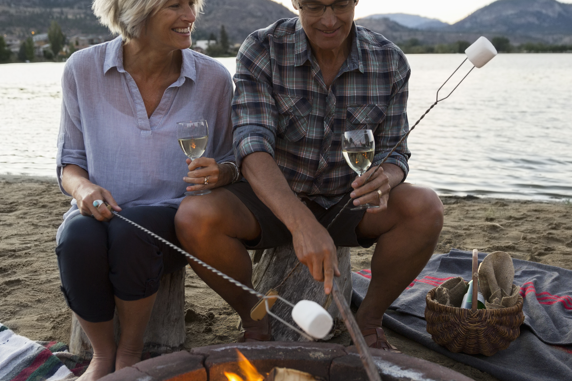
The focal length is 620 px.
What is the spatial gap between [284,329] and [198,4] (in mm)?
1873

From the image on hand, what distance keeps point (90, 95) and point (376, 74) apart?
1524 millimetres

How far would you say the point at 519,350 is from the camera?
348cm

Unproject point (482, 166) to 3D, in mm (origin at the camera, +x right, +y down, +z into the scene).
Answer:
(3409, -412, 10678)

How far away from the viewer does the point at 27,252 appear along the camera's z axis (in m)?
5.25

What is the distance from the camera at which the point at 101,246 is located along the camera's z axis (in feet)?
9.28

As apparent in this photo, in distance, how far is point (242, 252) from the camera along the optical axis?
315 centimetres

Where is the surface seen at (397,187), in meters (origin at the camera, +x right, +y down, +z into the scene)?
(0.58, -0.02, 3.21)

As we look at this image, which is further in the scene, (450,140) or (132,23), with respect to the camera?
(450,140)

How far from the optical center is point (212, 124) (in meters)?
3.44

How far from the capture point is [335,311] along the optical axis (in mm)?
3779

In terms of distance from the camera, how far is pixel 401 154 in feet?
11.1

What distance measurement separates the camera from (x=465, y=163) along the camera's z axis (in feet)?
36.2

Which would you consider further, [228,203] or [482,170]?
[482,170]

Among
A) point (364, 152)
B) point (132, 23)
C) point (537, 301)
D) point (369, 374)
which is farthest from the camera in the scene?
point (537, 301)

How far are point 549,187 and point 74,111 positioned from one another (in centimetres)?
735

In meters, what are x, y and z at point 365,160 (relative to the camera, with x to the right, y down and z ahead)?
(0.34, -0.13, 2.68)

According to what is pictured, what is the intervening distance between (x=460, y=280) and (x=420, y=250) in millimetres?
609

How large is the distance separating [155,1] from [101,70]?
19.6 inches

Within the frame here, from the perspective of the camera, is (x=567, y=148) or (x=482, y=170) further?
(x=567, y=148)

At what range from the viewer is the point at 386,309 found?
3558mm

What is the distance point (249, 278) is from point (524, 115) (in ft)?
56.3

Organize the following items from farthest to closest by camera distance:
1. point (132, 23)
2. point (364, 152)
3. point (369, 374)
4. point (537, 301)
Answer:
point (537, 301) → point (132, 23) → point (364, 152) → point (369, 374)
